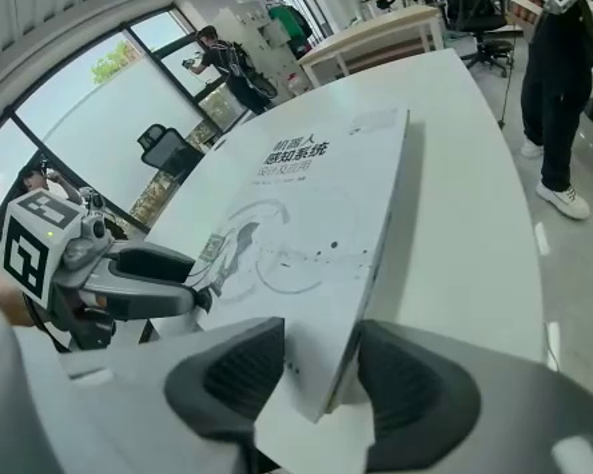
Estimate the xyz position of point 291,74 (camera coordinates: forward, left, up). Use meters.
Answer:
(2.607, 0.142, 2.548)

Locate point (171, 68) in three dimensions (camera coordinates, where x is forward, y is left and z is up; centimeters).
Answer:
(214.0, 188.8, 235.0)

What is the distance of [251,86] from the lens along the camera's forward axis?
2.052 meters

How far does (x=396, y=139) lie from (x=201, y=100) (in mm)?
3504

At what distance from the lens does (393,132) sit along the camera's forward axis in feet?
0.447

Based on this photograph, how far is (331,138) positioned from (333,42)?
1.591 m

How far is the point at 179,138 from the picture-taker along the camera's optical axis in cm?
206.0

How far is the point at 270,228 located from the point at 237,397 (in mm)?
130

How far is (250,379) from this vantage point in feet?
0.266

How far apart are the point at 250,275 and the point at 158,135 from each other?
102.14 inches

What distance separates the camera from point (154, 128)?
6.156 feet

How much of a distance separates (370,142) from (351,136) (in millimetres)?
20

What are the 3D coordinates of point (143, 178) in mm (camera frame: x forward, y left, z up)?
(2310, 2043, 733)

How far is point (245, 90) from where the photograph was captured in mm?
2075

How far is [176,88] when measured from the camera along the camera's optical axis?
229.2 cm

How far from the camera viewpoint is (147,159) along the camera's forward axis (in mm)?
1867

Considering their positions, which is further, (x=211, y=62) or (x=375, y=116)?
(x=211, y=62)

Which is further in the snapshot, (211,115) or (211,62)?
(211,115)

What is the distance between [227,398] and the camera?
0.071 metres

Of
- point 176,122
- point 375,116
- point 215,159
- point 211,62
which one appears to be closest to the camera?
point 375,116

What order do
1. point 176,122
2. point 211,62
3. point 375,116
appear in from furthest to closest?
point 176,122
point 211,62
point 375,116

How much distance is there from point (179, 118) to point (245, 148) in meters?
2.912

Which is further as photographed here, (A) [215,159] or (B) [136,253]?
(A) [215,159]
